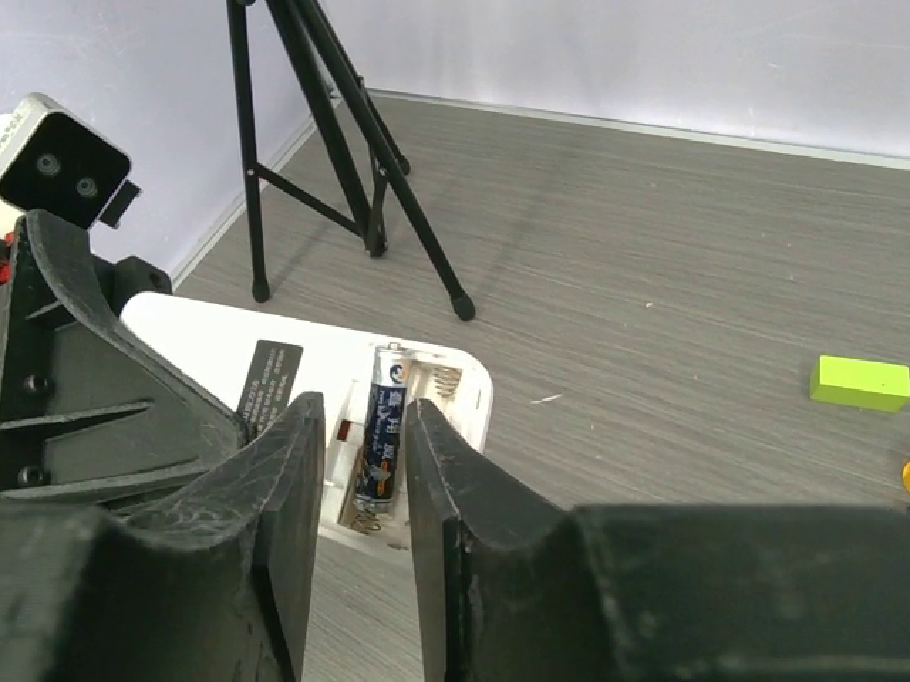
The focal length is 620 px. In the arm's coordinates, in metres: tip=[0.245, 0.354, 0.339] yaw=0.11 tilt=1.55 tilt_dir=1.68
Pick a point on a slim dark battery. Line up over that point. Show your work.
Slim dark battery: pixel (391, 363)
Going straight down, the gripper lands at: (367, 419)
Gap right in the image ~ 0.008 m
Gap up in the image ~ 0.013 m
Image right, in the arm's axes = (cos(yaw), sin(yaw)) = (cos(0.11), sin(0.11)) = (0.994, 0.110)
Image up, in the arm's axes = (-sin(yaw), cos(yaw)) = (-0.110, 0.994)
Move = gap right * image right + gap up * image up = 0.008 * (0.994, 0.110) + 0.013 * (-0.110, 0.994) = (0.007, 0.014) m
New position = tip + move = (0.245, 0.354) + (0.007, 0.014) = (0.252, 0.368) m
Length of the move = sqrt(0.007**2 + 0.014**2) = 0.016 m
Lined up before the move (within 0.02 m)? 0.016 < 0.02, so yes
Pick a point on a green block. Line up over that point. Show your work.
Green block: pixel (852, 382)
Going straight down, the gripper lands at: (367, 419)
Gap right in the image ~ 0.251 m
Gap up in the image ~ 0.156 m
Image right, in the arm's axes = (cos(yaw), sin(yaw)) = (cos(0.11), sin(0.11)) = (0.994, 0.110)
Image up, in the arm's axes = (-sin(yaw), cos(yaw)) = (-0.110, 0.994)
Move = gap right * image right + gap up * image up = 0.251 * (0.994, 0.110) + 0.156 * (-0.110, 0.994) = (0.232, 0.183) m
New position = tip + move = (0.245, 0.354) + (0.232, 0.183) = (0.477, 0.537) m
Length of the move = sqrt(0.232**2 + 0.183**2) = 0.295 m
Lined up before the move (within 0.02 m)? 0.295 >= 0.02, so no
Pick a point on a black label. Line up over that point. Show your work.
Black label: pixel (277, 355)
Going straight down, the gripper lands at: (367, 419)
Gap right in the image ~ -0.026 m
Gap up in the image ~ 0.025 m
Image right, in the arm's axes = (cos(yaw), sin(yaw)) = (cos(0.11), sin(0.11)) = (0.994, 0.110)
Image up, in the arm's axes = (-sin(yaw), cos(yaw)) = (-0.110, 0.994)
Move = gap right * image right + gap up * image up = -0.026 * (0.994, 0.110) + 0.025 * (-0.110, 0.994) = (-0.029, 0.022) m
New position = tip + move = (0.245, 0.354) + (-0.029, 0.022) = (0.216, 0.376) m
Length of the move = sqrt((-0.029)**2 + 0.022**2) = 0.036 m
Lined up before the move (within 0.02 m)? 0.036 >= 0.02, so no
